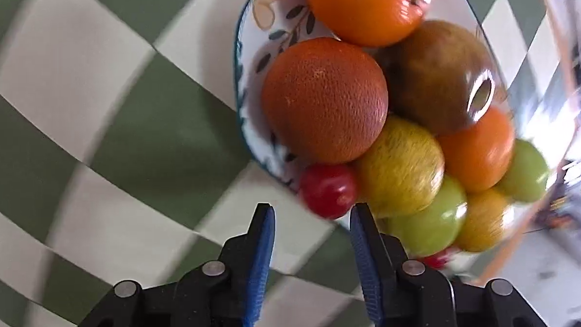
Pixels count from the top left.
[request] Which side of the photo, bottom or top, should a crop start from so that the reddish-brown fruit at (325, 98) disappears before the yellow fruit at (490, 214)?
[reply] Top.
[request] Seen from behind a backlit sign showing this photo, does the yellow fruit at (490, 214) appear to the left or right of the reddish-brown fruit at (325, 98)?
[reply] Left.
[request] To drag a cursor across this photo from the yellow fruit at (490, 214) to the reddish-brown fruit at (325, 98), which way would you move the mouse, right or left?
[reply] Left.
